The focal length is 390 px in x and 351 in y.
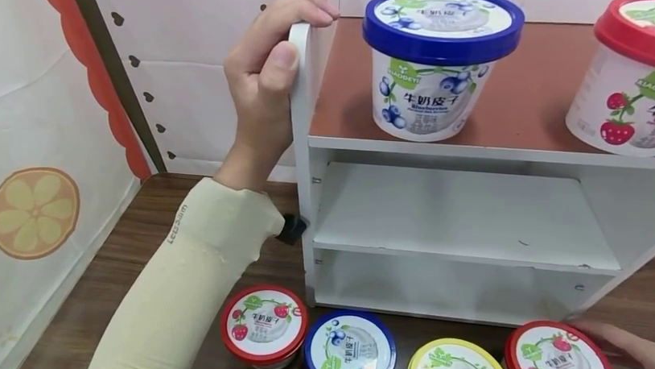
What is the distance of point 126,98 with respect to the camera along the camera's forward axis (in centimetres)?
60.9

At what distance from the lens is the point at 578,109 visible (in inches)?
11.42

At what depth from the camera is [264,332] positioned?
1.356 feet

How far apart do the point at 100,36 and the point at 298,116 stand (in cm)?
42.2

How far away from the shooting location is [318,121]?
0.312 metres

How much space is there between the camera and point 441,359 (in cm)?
39.4

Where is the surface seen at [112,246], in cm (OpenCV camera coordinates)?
(-34.5, 11.1, 61.0)

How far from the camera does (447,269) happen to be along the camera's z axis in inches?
21.59

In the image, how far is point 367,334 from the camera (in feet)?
1.355

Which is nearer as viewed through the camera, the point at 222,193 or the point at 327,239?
the point at 222,193

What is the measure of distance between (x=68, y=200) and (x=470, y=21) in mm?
540

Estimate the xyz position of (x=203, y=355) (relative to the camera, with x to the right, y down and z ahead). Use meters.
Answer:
(-0.155, 0.236, 0.468)

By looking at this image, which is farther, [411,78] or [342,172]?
[342,172]

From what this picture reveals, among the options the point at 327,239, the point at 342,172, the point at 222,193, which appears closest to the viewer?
the point at 222,193

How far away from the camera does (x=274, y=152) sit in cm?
31.8

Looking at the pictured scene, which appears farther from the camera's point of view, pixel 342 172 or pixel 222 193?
pixel 342 172

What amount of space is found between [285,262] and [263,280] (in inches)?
1.82

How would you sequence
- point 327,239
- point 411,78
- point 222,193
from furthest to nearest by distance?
point 327,239 → point 222,193 → point 411,78

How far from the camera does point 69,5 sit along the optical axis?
19.40 inches

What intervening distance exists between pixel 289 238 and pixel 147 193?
1.436 ft

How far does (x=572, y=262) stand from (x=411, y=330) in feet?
0.716

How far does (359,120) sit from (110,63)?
445 millimetres

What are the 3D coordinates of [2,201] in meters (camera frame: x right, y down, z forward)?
(-0.372, 0.022, 0.433)
